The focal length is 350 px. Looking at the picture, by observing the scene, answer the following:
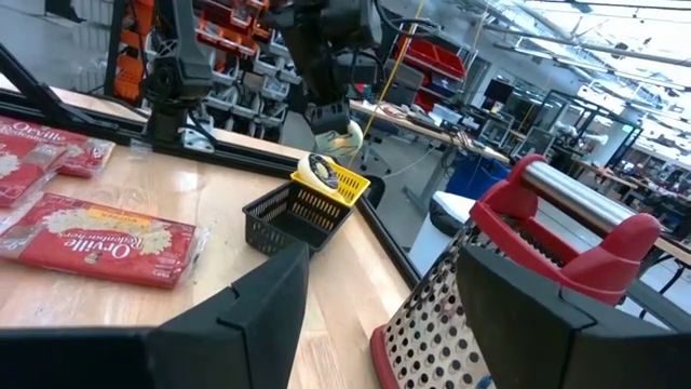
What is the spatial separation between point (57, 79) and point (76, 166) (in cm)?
285.6

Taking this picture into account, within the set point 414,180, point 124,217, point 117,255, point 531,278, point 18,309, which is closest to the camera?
point 531,278

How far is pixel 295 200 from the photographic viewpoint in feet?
1.840

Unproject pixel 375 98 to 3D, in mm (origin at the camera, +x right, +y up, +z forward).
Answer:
(200, 710, 2515)

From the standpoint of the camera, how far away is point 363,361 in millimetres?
360

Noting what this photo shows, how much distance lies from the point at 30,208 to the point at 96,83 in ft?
9.257

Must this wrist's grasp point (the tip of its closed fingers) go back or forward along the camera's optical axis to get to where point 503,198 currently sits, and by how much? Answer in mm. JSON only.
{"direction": "forward", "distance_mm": 191}

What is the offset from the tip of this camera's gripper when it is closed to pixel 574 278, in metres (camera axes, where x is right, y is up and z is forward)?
(0.137, -0.034, 0.115)

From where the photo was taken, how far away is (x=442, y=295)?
0.307 metres

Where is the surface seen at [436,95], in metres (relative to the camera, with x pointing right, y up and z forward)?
(0.950, 1.082, 3.703)

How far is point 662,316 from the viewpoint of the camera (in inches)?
76.49

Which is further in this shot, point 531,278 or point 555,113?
point 555,113

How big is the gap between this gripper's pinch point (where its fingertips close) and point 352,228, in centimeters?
50.3

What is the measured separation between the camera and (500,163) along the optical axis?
9.862 feet

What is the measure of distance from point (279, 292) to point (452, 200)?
1.835 meters

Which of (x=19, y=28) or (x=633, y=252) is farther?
(x=19, y=28)

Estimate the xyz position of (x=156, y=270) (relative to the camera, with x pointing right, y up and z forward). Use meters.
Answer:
(-0.188, -0.072, 0.341)

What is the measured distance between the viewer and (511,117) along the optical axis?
15.611 ft

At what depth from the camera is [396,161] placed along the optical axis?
411.0 cm

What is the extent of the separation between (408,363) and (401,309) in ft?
0.176

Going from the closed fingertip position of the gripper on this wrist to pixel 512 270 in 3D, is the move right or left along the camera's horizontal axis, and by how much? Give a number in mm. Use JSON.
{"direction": "right", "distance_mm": 29}

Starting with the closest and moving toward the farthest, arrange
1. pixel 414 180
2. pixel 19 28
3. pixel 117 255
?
1. pixel 117 255
2. pixel 19 28
3. pixel 414 180

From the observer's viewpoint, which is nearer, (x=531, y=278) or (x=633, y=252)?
(x=531, y=278)

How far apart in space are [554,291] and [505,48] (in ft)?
17.968

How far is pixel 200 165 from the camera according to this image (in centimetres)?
58.9

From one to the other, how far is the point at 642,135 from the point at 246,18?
484.9 centimetres

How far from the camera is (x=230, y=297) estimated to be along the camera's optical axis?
0.225 feet
